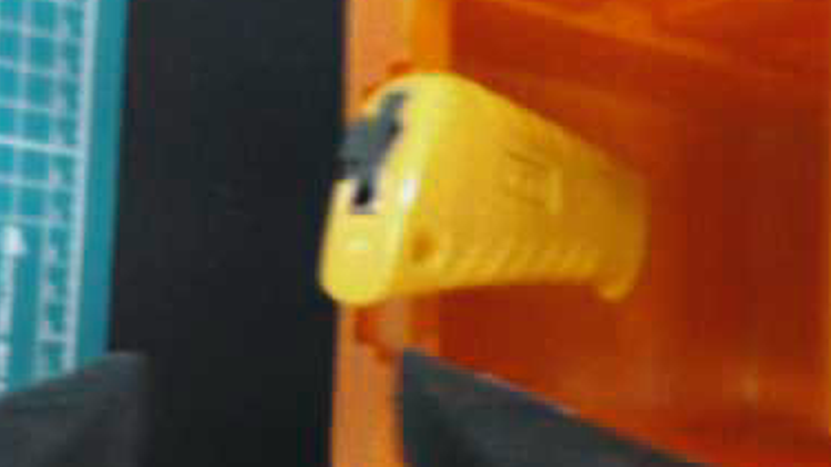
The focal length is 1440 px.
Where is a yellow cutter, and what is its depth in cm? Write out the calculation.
Pixel: (484, 213)
Edges: (478, 85), (485, 286)
Size in pixels = sqrt((485 - 478)^2 + (286 - 85)^2) = 201 px
Real size: about 3.3 cm
Distance from the camera = focal length * real size / size in pixels = 1440 * 3.3 / 201 = 23.6 cm
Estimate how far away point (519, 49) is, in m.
0.288
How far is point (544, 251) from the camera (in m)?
0.256
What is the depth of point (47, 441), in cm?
11.2
